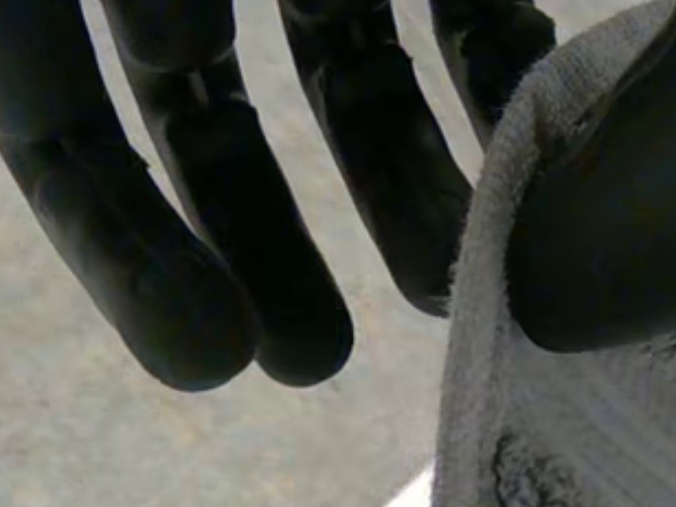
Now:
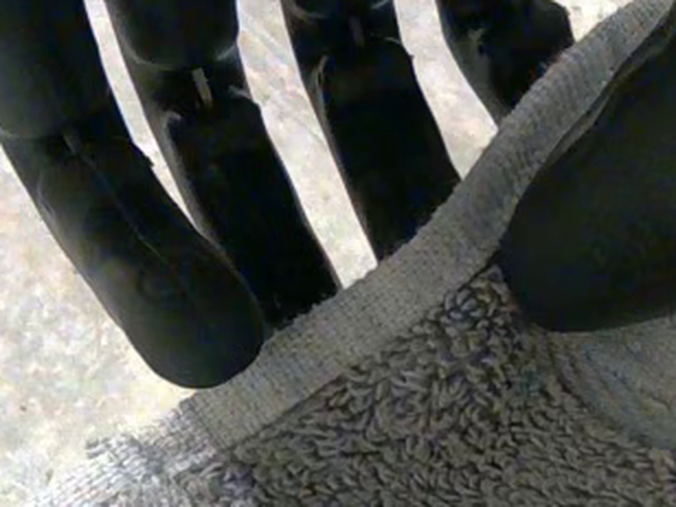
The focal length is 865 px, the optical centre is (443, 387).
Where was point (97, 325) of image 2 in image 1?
hidden
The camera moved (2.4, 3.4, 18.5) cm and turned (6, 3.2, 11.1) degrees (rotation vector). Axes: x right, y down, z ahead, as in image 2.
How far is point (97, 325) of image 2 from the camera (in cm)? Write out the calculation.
Match in image 1: hidden, so can't triangulate
Depth by eye ≈ 44.3 cm
